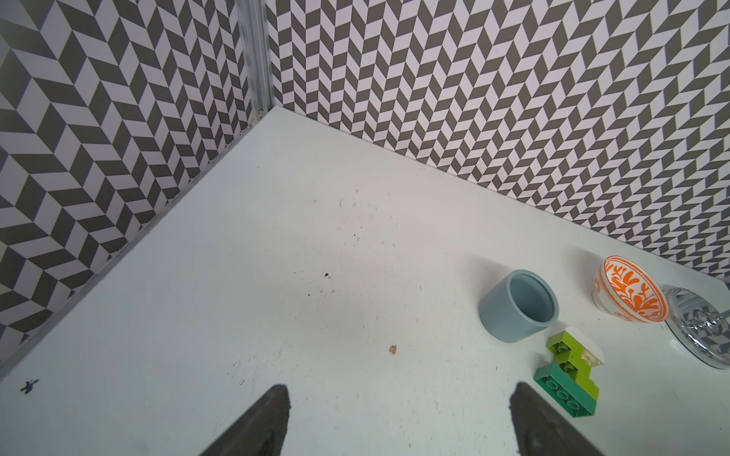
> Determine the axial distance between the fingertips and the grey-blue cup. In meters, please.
0.186 meters
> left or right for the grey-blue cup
right
